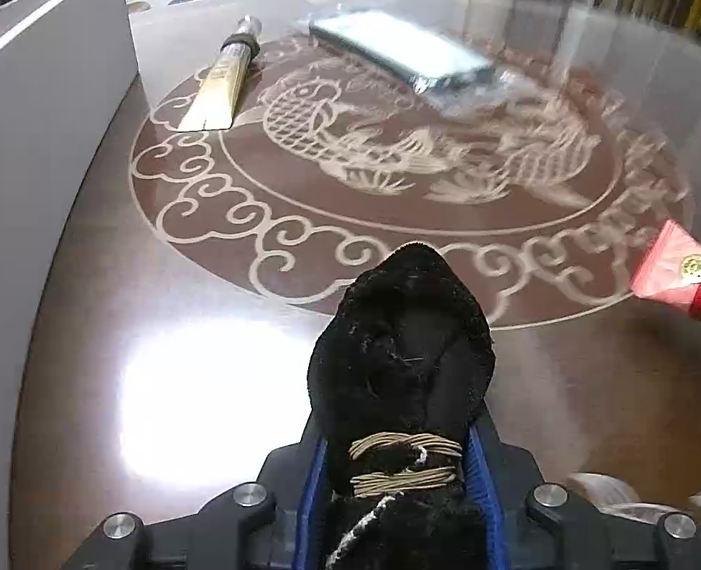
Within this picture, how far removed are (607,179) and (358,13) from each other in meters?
0.308

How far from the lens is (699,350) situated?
0.553ft

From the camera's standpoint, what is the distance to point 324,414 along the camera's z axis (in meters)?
0.103

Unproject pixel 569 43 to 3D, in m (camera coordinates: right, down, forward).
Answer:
(0.253, -0.292, 0.423)

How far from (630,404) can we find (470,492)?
11.2 centimetres

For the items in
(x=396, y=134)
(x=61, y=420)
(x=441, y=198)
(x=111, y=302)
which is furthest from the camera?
(x=396, y=134)

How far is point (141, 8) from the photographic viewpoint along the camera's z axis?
248.4 centimetres

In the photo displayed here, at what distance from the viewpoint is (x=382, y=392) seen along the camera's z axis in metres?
0.106

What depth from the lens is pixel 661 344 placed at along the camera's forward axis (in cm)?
17.2

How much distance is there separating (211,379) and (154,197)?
0.408ft

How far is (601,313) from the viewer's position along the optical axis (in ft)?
0.602

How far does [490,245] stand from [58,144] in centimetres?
24.7

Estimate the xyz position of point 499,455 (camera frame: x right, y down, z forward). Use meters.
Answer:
(0.032, 0.037, 0.088)

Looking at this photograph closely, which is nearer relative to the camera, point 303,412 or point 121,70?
point 303,412

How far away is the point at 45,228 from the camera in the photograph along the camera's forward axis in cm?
19.4

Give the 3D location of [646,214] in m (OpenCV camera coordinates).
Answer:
(0.183, -0.046, 0.230)

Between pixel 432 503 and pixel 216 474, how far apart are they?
90 millimetres

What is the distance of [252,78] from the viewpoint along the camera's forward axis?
0.325 metres

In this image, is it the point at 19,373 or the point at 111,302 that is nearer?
the point at 19,373

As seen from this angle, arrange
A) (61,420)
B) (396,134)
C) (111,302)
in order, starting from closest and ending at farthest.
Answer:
(61,420), (111,302), (396,134)

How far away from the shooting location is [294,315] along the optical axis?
0.184m

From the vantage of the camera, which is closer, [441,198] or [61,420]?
[61,420]

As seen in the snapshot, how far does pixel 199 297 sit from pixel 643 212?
0.846 feet
